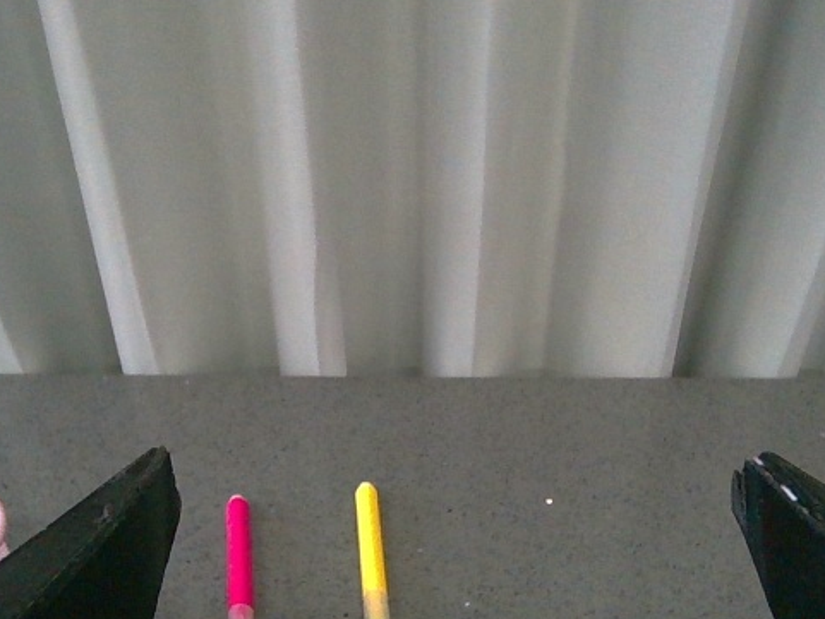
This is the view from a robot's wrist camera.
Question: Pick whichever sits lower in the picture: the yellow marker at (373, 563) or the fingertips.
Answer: The yellow marker at (373, 563) is lower in the picture.

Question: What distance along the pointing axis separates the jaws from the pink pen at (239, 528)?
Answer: It's 0.258 m.

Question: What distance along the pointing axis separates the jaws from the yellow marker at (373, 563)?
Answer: It's 0.229 m.

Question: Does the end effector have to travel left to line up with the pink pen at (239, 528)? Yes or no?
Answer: Yes

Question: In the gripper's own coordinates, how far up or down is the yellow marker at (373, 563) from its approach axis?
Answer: It's 0.291 m down in the gripper's frame.

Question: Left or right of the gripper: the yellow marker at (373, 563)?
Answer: Easy: left.

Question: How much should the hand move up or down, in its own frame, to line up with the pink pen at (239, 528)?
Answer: Move 0.291 m down.

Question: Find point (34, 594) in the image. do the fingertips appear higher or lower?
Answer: In the image, the fingertips appear higher than point (34, 594).

